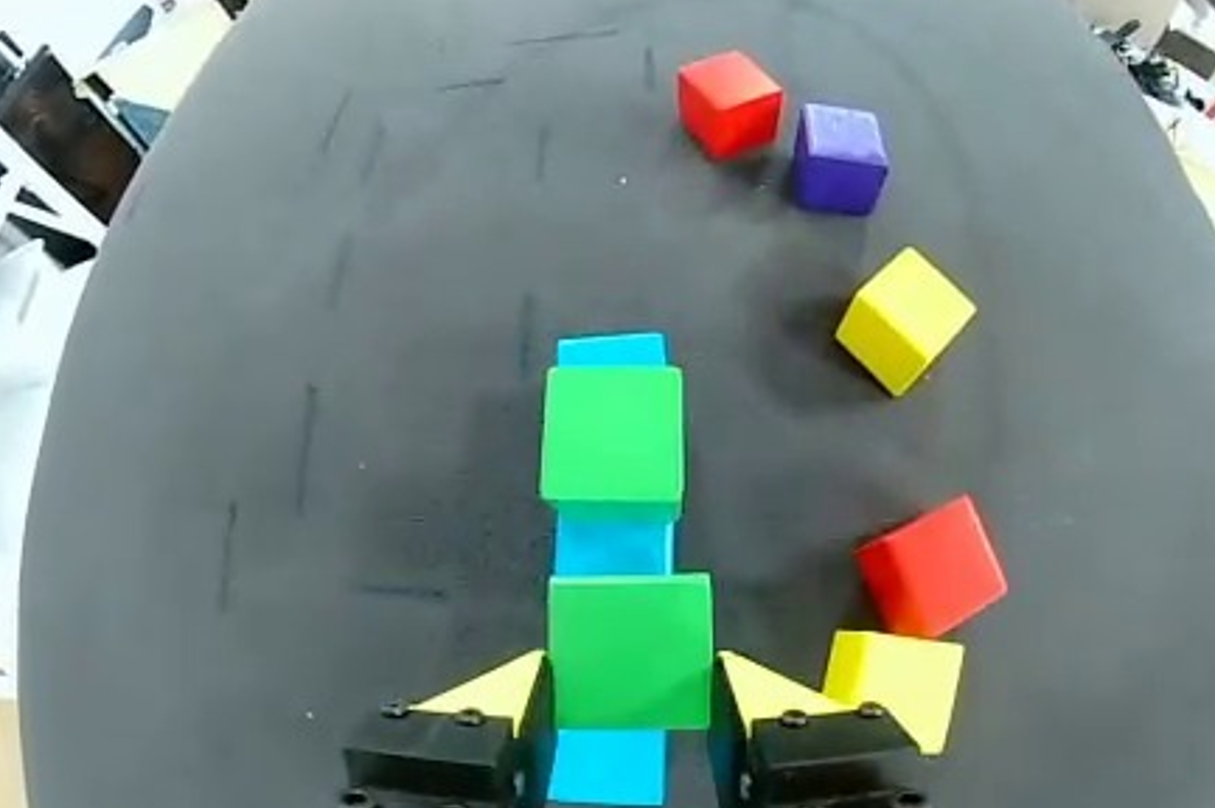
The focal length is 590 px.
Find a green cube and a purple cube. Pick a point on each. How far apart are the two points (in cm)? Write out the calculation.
Green cube: pixel (632, 641), depth ≈ 10.9 cm
Purple cube: pixel (843, 164), depth ≈ 18.4 cm
Gap across the image ≈ 15.5 cm
Depth gap = 18.4 - 10.9 = 7.5 cm
Distance = sqrt(gap across the image^2 + depth gap^2) = sqrt(15.5^2 + 7.5^2) = 17.2 cm
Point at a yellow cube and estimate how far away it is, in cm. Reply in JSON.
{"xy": [899, 324], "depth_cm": 16.0}
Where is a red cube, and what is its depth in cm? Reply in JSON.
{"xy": [930, 570], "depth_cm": 13.9}
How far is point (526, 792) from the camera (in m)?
0.082
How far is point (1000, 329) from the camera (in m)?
0.191
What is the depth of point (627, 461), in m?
0.122
